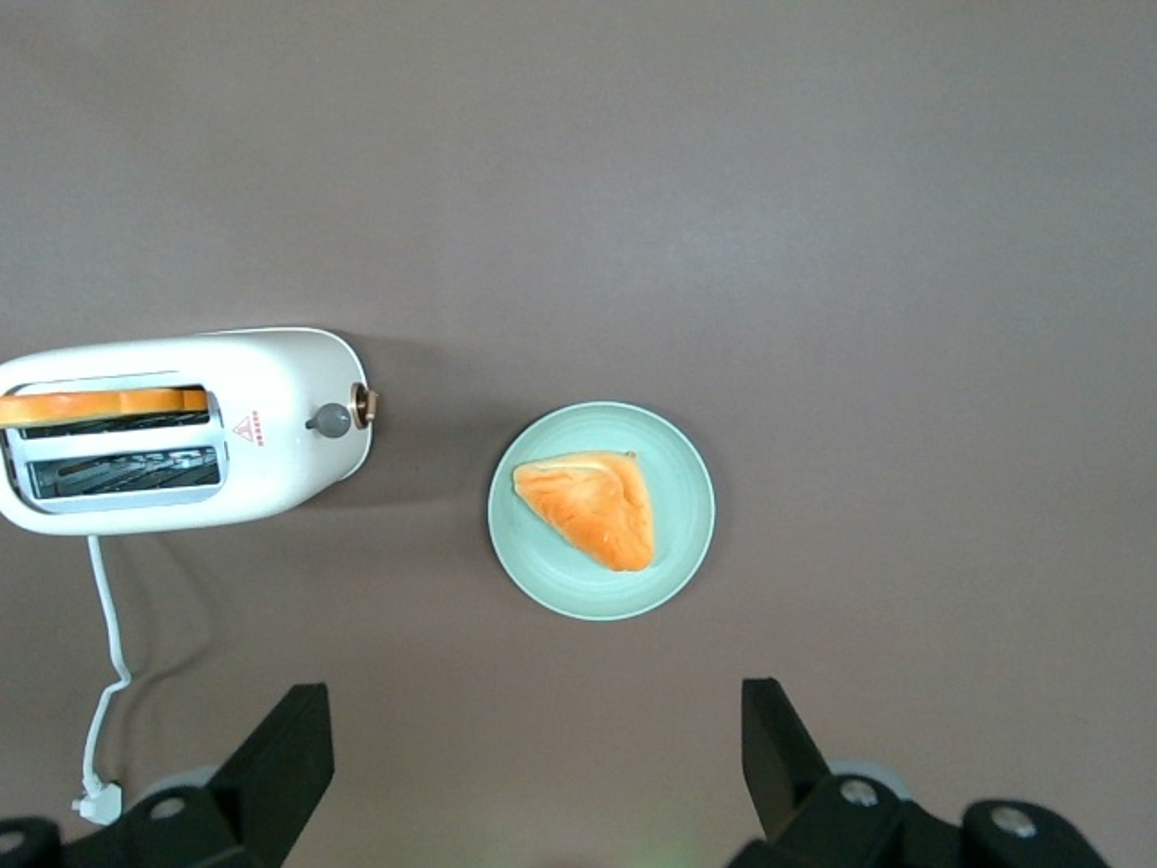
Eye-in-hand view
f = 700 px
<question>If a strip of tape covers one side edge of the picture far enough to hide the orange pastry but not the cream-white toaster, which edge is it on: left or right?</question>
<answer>right</answer>
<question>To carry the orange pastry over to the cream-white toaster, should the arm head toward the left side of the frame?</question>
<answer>yes</answer>
